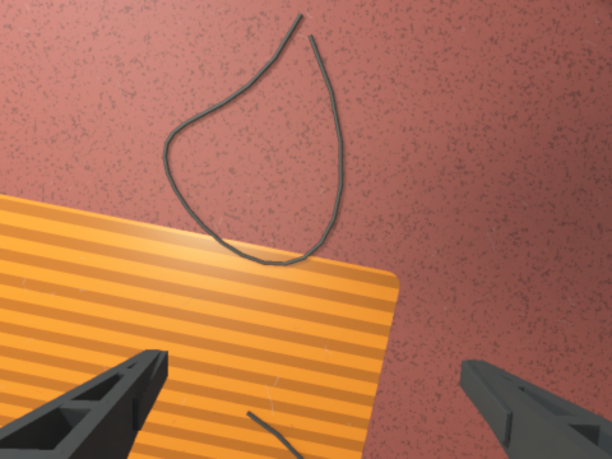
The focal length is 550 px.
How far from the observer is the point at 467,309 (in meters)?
0.445

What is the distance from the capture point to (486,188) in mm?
434

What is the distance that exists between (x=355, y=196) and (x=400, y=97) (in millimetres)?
83

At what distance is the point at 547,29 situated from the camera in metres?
0.421

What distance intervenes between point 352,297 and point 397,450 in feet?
0.442

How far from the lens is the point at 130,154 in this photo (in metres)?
0.428

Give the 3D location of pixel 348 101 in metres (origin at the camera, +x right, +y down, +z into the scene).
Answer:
(0.033, -0.099, 0.425)

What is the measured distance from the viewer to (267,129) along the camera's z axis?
16.81 inches

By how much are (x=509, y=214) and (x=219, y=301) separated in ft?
0.783

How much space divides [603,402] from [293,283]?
10.56 inches

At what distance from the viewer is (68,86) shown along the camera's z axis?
0.421 m

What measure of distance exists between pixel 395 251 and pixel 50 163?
0.283m

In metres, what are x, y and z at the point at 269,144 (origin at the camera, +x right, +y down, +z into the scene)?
(-0.028, -0.066, 0.428)

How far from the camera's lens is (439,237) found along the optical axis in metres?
0.438

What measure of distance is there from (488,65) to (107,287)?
345 millimetres

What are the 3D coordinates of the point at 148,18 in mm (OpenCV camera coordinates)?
(-121, -161, 416)

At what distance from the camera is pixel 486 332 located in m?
0.448

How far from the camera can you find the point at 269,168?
430 mm
